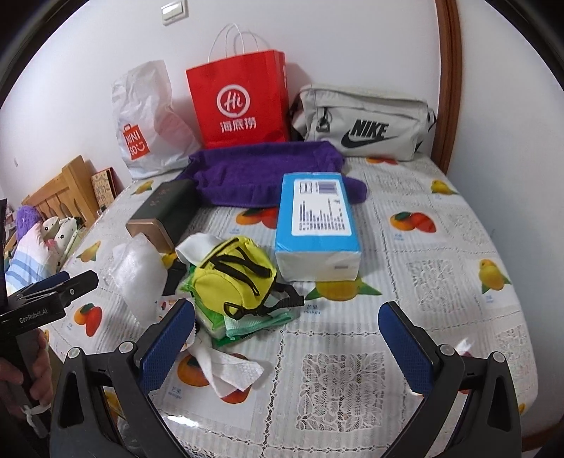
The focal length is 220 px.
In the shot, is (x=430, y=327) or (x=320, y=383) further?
(x=430, y=327)

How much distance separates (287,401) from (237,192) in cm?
30.9

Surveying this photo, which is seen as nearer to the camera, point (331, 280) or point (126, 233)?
point (331, 280)

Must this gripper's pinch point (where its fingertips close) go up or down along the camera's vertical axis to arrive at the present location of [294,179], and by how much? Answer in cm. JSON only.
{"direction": "up", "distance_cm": 12.3}

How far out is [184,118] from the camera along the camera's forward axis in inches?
22.18

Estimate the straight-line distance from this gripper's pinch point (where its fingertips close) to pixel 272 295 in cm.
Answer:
10.6

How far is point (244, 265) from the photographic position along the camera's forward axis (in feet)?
0.707

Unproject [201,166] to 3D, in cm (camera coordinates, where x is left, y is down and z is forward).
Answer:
(21.5, -18.5, 49.4)

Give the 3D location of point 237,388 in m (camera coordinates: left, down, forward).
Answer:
(0.044, 0.134, 0.159)

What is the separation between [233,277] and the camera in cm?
19.2

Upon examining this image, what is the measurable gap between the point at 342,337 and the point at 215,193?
302 mm

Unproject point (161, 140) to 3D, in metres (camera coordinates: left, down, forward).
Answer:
(0.318, -0.252, 0.442)

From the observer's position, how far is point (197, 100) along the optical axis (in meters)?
0.437

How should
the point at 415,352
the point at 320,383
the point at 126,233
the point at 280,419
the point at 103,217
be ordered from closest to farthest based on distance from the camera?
the point at 415,352, the point at 280,419, the point at 320,383, the point at 126,233, the point at 103,217

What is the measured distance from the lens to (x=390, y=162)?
0.466 m

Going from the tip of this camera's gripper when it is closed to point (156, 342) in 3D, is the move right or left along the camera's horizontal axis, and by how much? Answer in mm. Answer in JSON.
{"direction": "left", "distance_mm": 52}

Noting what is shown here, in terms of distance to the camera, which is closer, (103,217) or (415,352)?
(415,352)

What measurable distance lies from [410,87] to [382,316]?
0.683m

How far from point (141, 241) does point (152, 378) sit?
0.229 metres

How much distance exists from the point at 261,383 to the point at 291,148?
1.575 ft

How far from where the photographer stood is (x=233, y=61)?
0.363 metres

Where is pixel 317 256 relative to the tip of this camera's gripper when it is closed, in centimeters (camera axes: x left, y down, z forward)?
(-3.0, -1.9, 8.8)

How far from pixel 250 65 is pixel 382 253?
0.476m

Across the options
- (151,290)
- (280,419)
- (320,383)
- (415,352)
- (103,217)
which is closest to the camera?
(415,352)

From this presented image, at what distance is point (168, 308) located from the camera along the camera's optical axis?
208 millimetres

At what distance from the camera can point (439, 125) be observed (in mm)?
495

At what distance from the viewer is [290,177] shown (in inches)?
12.27
